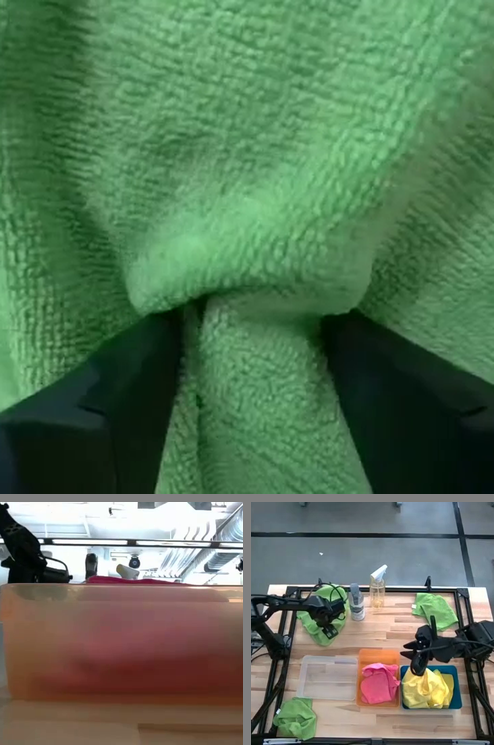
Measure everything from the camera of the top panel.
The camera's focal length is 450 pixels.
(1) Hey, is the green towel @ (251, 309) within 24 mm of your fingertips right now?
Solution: yes
